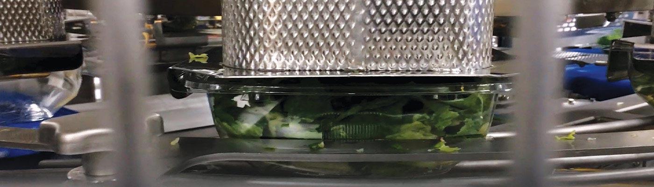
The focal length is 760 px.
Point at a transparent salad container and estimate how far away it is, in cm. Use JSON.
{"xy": [344, 118], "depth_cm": 43.4}
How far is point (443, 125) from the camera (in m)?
0.43
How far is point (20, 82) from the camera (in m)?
0.53
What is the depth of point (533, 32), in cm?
25.9
